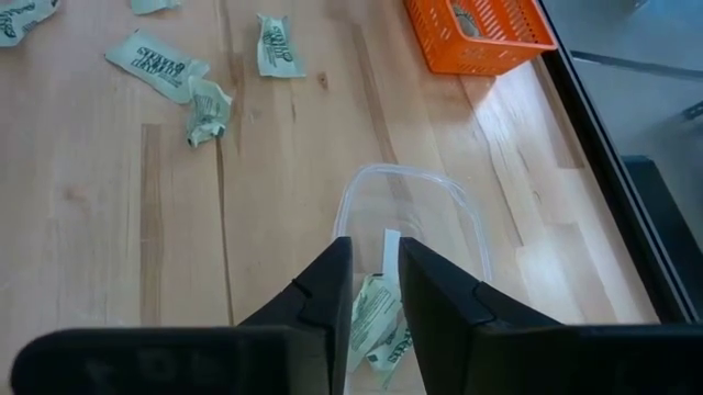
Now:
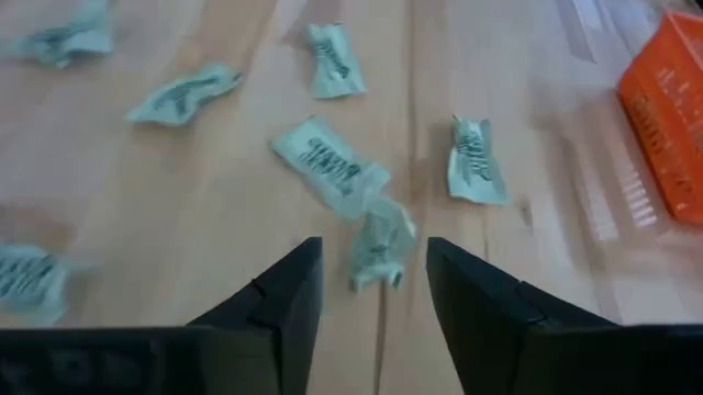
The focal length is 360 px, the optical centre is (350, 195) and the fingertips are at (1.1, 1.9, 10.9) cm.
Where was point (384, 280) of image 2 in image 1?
[217, 139]
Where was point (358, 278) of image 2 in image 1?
[192, 135]
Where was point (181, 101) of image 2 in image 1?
[7, 27]
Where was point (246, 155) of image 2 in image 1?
[83, 67]
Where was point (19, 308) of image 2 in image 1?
out of view
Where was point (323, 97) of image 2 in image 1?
[143, 12]
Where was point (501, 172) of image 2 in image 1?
[300, 54]
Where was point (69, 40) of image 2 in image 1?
out of view
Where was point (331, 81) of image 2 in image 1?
out of view
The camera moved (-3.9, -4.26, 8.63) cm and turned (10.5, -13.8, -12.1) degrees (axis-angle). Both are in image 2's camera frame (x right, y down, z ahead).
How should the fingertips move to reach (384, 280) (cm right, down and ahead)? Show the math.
In image 1: (217, 139)
Lens distortion: small
Corrected for the turn = (217, 139) rotated by (-10.5, 13.8, 12.1) degrees = (317, 190)
Disparity in y = 190 - 280 = -90 px
Pixels from centre = 190 - 195 = -5 px
Depth = (focal length × move down - pixels from centre × move ahead) / disparity = (360 × (-4.26) - (-5) × 8.63) / (-90) = (-1533.6 - (-43.15)) / (-90) = -1490.45 / (-90) = 16.6 cm
Right of the camera = (x - centre x) × depth / focal length = (384 - 350) × 16.6 / 360 = 1.6 cm
Down from the camera = (y - centre y) × depth / focal length = (280 - 195) × 16.6 / 360 = 3.9 cm
Offset = (right, down, depth) - fingertips = (1.6, 3.9, 16.6) - (1.1, 1.9, 10.9) = (0.5, 2.0, 5.7) cm
Would the fingertips close on that exact spot? no
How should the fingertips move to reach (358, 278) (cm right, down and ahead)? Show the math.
In image 1: (192, 135)
Lens distortion: small
Corrected for the turn = (192, 135) rotated by (-10.5, 13.8, 12.1) degrees = (297, 183)
Disparity in y = 183 - 278 = -95 px
Pixels from centre = 183 - 195 = -12 px
Depth = (focal length × move down - pixels from centre × move ahead) / disparity = (360 × (-4.26) - (-12) × 8.63) / (-95) = (-1533.6 - (-103.56)) / (-95) = -1430.04 / (-95) = 15.1 cm
Right of the camera = (x - centre x) × depth / focal length = (358 - 350) × 15.1 / 360 = 0.3 cm
Down from the camera = (y - centre y) × depth / focal length = (278 - 195) × 15.1 / 360 = 3.5 cm
Offset = (right, down, depth) - fingertips = (0.3, 3.5, 15.1) - (1.1, 1.9, 10.9) = (-0.8, 1.6, 4.2) cm
Would the fingertips close on that exact spot? no
